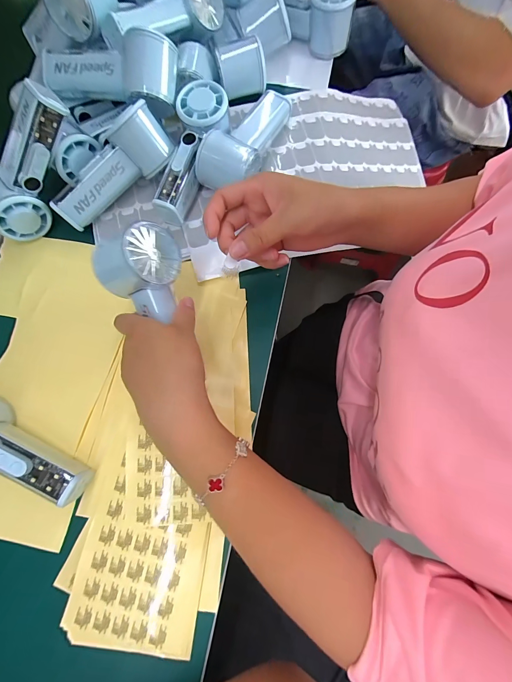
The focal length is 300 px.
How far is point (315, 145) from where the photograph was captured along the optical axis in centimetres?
38.3

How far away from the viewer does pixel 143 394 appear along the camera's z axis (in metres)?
0.199

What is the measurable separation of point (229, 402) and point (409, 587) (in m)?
0.197

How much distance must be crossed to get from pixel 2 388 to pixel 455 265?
16.86 inches

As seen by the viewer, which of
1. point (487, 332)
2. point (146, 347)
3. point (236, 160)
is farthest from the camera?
point (236, 160)

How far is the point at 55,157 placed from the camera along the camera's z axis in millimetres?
328

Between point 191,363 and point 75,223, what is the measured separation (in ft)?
0.849

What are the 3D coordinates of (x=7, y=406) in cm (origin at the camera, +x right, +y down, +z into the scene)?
(-25.7, 6.7, 30.6)

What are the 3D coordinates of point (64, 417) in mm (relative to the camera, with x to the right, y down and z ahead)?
(-208, 83, 322)

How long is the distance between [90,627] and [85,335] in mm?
285

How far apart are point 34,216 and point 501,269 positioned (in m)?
0.446

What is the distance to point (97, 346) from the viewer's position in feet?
1.210

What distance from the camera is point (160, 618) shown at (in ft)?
0.848

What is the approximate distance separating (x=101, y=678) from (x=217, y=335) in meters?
0.356

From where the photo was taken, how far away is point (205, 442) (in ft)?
0.609

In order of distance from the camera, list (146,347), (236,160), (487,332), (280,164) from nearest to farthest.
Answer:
(487,332), (146,347), (236,160), (280,164)

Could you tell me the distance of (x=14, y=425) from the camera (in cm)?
29.7

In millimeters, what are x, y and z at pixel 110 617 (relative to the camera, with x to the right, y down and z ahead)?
(-127, 242, 259)

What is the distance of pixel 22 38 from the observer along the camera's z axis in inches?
16.33

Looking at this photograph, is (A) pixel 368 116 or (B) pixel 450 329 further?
(A) pixel 368 116

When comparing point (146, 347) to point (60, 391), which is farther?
point (60, 391)

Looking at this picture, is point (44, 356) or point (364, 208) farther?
point (44, 356)

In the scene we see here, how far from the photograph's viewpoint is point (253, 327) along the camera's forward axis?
0.337 metres
